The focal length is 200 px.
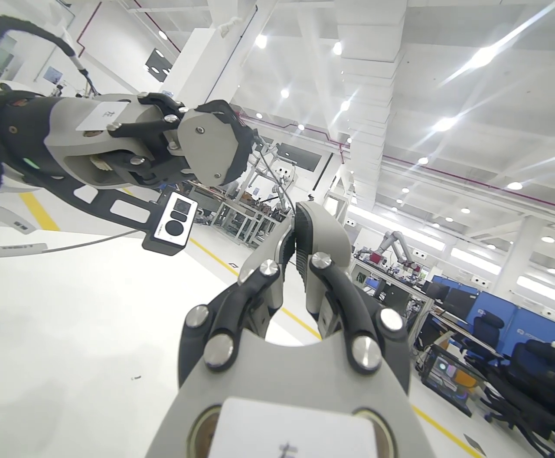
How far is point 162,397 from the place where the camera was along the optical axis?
28.3 cm

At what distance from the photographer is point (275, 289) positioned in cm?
8.3

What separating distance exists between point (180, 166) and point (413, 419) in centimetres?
17.2

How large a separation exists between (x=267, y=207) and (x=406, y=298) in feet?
10.544

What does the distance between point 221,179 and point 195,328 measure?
126 mm

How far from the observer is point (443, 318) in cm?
270.6

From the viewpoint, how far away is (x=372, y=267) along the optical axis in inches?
130.14

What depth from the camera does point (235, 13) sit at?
3999 millimetres

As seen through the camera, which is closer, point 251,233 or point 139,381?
point 139,381

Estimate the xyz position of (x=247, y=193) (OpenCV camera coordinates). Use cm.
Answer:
(-112.2, -49.9, 464.5)

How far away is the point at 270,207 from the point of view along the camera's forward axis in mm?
4531

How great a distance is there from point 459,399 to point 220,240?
386.0cm

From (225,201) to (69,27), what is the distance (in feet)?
20.126

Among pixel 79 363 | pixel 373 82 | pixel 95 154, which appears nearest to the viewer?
pixel 95 154

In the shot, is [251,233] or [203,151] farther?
[251,233]

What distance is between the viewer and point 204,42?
393.8 cm

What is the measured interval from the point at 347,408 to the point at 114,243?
0.767 metres

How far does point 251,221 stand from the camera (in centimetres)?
414.2

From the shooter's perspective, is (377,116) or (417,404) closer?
(417,404)

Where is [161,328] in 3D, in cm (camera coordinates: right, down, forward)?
(-26.7, 23.1, 39.0)

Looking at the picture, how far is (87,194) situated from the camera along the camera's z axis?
0.187 metres

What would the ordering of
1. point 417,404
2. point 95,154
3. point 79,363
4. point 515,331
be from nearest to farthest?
point 95,154 < point 79,363 < point 417,404 < point 515,331

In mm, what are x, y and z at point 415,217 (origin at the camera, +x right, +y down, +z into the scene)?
(4085, 103, 6495)
